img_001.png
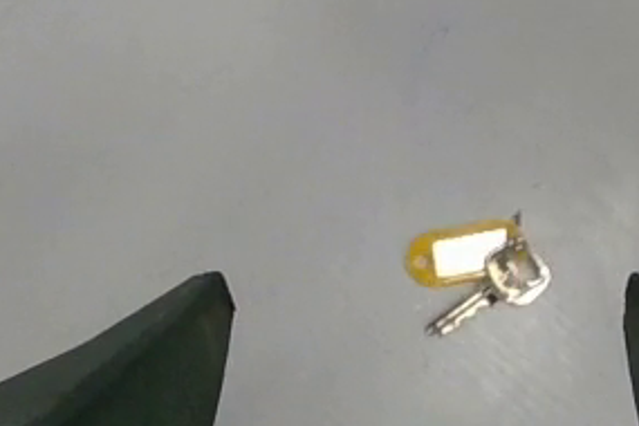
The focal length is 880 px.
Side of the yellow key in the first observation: right.
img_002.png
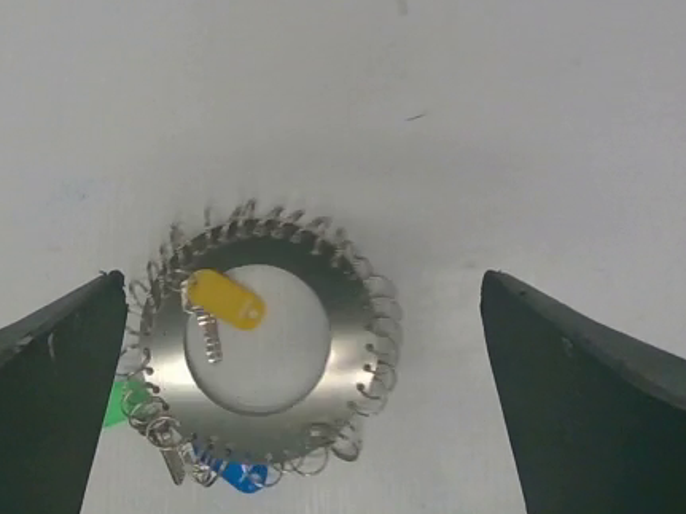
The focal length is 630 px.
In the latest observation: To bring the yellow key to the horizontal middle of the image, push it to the right.
